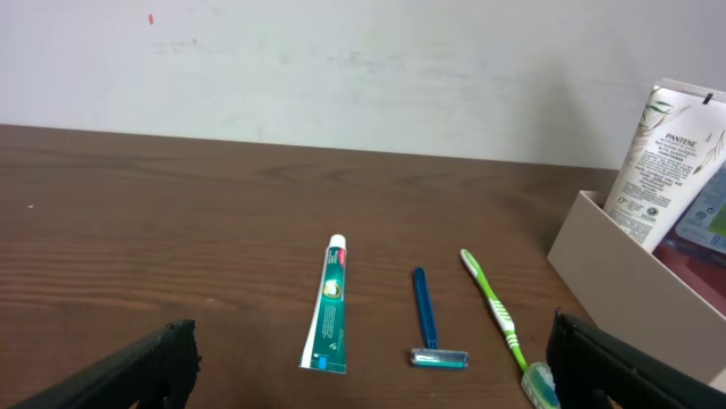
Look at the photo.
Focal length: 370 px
### how far do the fingers have to go forward to get to the tube at 676,155
A rough figure will do.
About 215 mm, forward only.

### how far do the fingers have to go forward to get to the green toothbrush at 538,382
A rough figure will do.
About 111 mm, forward only.

### How far is the green toothbrush at 538,382 from the tool's pointing line, up or down, in the wrist camera image? A rough figure will do.
159 mm down relative to the gripper axis.

### Which way, and how far, should the hand shift sideways to be centered on the green toothbrush at 538,382? A rough figure will do.
125 mm to the right, approximately.

### Which direction, left or right, aligns the end effector with the tube at 676,155?
Should be right.

